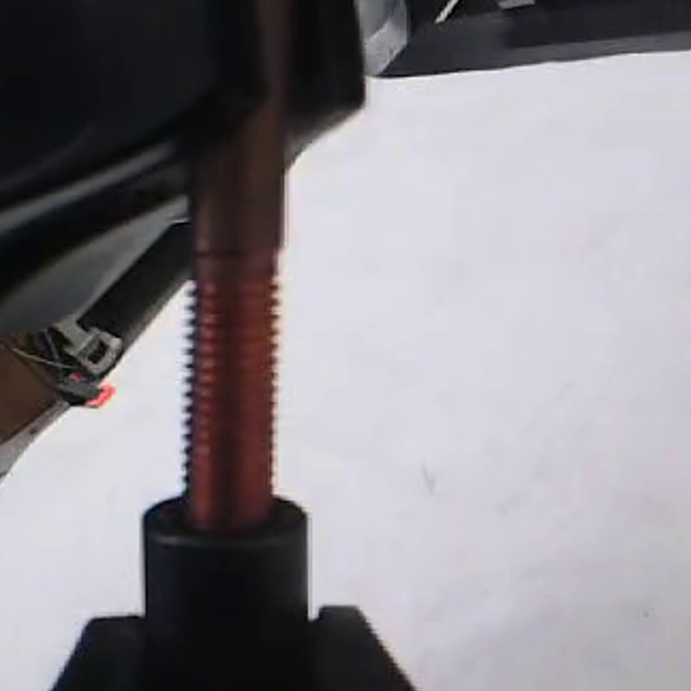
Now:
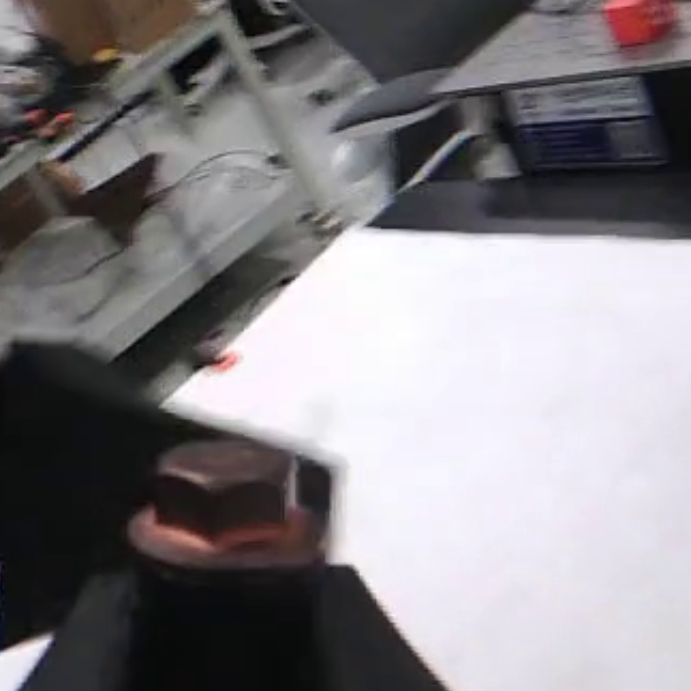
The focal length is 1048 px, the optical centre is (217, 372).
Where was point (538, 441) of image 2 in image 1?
[575, 284]
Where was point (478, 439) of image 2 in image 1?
[511, 289]
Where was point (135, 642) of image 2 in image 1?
on the gripper
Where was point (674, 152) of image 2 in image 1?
out of view
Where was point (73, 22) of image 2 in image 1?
out of view
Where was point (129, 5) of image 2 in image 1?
out of view
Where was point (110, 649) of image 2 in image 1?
on the gripper
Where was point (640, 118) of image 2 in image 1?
out of view
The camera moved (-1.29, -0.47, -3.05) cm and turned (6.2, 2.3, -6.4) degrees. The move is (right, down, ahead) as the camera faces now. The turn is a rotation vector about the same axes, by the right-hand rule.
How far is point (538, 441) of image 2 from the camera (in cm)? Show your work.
Match in image 1: (575, 284)
Lens distortion: small
Without the rotation = (575, 284) rotated by (-6.2, -2.3, 6.4) degrees = (529, 435)
Shift in x = 529 - 538 = -9 px, too small to triangulate
Estimated depth ≈ 55.6 cm
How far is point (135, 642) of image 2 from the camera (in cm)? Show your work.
Match in image 1: it moves with the camera, so can't triangulate
Estimated depth ≈ 10.7 cm
